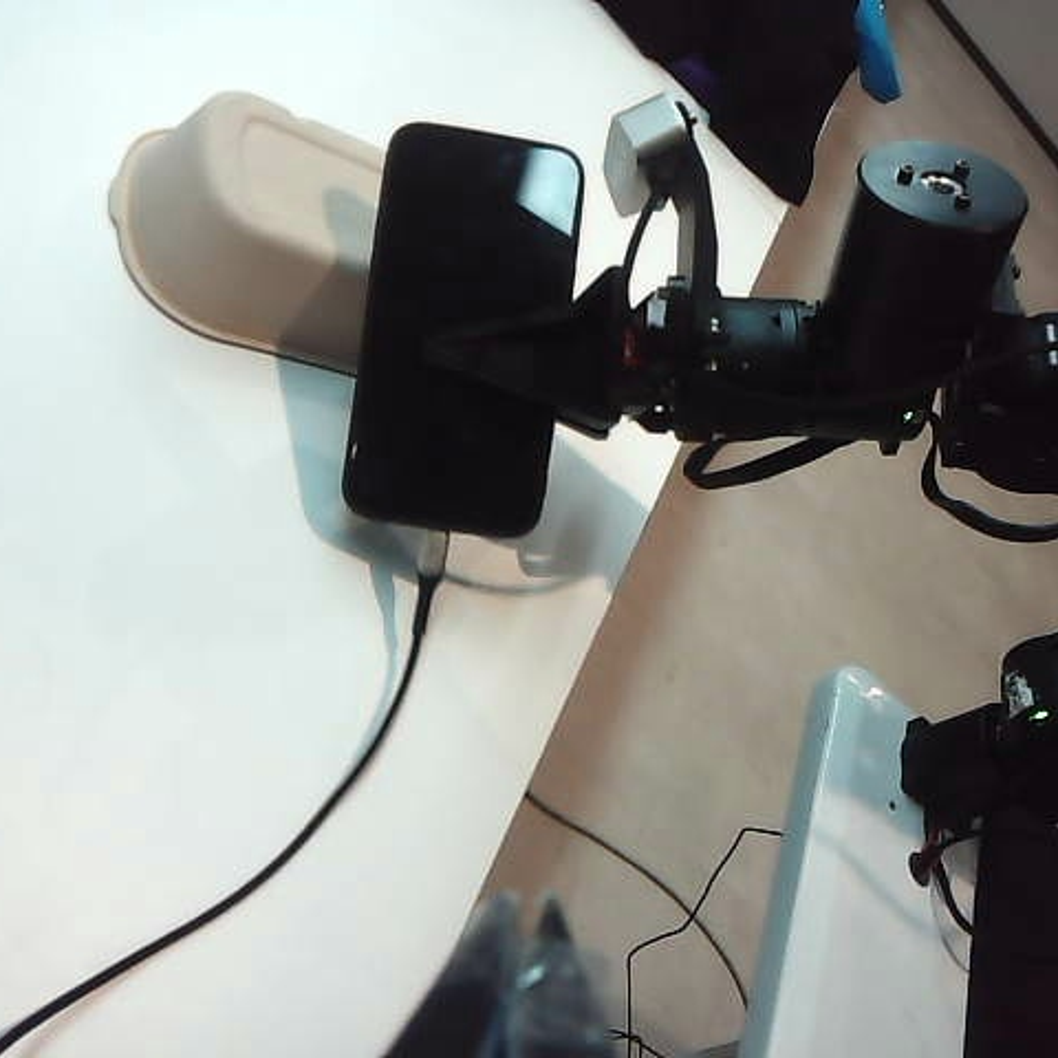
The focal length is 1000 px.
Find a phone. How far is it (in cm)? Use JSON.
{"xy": [479, 208], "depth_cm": 41.8}
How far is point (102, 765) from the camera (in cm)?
33.0
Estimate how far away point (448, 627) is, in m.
0.448
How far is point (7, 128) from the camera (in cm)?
40.9
